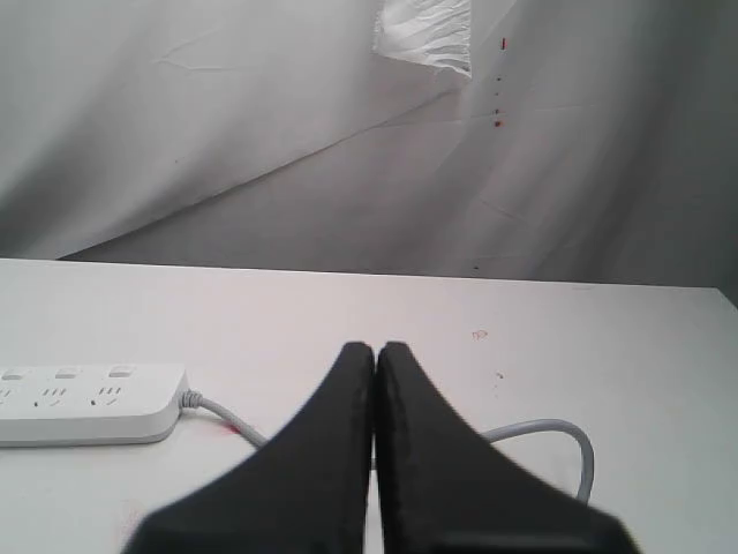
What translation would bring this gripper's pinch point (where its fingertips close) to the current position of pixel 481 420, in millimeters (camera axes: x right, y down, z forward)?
(89, 101, 338)

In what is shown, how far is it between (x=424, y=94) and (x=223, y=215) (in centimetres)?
39.7

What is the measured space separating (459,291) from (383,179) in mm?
330

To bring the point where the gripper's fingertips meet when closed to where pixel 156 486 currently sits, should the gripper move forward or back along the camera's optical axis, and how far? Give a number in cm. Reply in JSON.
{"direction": "forward", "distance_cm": 27.6}

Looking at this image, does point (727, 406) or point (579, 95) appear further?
point (579, 95)

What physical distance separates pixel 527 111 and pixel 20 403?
0.75m

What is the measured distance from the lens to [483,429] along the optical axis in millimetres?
448

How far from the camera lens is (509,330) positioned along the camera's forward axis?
582 mm

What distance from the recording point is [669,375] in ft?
1.70

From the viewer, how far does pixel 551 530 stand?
5.3 cm

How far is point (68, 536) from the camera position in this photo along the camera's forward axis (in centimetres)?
35.7

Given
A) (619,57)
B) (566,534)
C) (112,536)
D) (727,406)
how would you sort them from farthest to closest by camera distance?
1. (619,57)
2. (727,406)
3. (112,536)
4. (566,534)

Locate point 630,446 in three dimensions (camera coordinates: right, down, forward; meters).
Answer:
(0.199, 0.146, 0.435)

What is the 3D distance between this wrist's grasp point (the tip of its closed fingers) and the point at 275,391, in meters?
0.39

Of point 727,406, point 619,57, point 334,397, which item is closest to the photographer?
point 334,397

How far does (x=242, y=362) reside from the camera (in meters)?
0.53

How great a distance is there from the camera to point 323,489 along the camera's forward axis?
6.3 cm

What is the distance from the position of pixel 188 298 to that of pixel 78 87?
0.48 metres

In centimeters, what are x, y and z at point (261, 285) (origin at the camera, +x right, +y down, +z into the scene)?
(-12.7, 3.9, 67.5)

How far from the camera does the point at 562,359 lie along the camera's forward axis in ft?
1.77

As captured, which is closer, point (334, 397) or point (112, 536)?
point (334, 397)

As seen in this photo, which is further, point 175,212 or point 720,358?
point 175,212

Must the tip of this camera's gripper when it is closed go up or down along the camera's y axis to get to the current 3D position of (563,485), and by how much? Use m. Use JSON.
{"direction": "down", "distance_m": 0.130}

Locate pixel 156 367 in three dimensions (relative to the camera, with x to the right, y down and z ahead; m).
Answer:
(-0.171, 0.092, 0.461)

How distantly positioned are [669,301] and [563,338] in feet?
0.55

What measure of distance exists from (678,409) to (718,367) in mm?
92

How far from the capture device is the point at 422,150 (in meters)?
0.91
